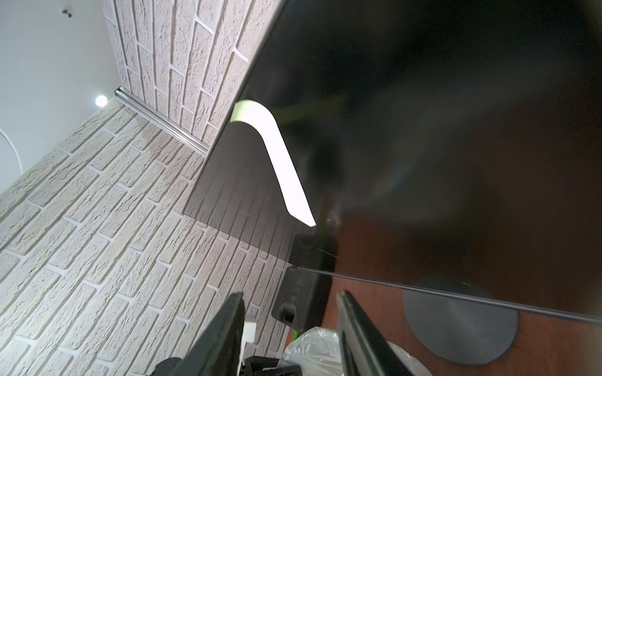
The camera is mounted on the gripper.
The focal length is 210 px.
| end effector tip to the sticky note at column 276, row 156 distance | 87 mm |
